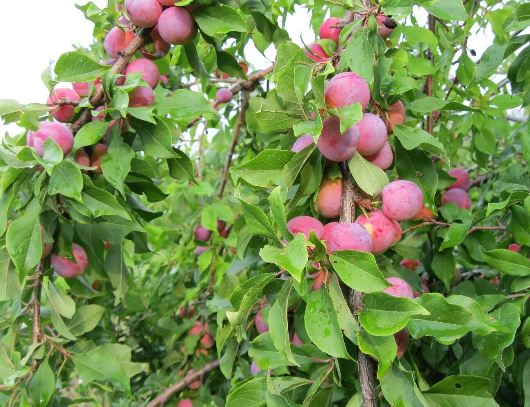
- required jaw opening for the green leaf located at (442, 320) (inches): 1.4
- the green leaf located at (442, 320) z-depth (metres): 0.543
